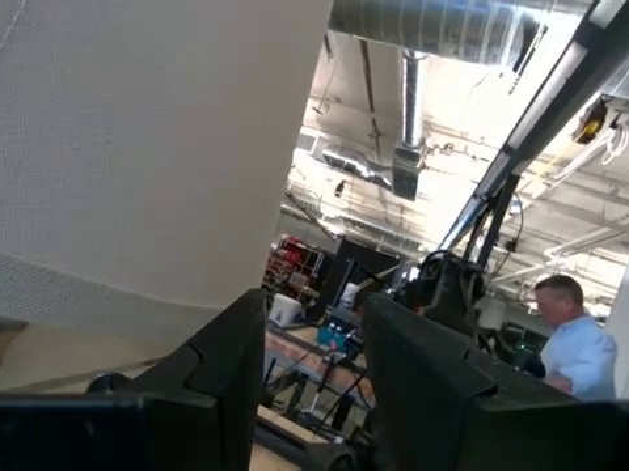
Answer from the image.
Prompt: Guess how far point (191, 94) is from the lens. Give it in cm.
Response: Approx. 14.8 centimetres

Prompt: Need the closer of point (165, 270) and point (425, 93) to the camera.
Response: Point (165, 270)

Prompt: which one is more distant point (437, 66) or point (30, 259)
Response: Point (437, 66)

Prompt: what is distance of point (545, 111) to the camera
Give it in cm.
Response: Approx. 220.7 centimetres

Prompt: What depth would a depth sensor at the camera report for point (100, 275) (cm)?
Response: Approx. 12.3 centimetres

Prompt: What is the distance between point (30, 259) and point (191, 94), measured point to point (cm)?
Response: Approx. 7.7 centimetres

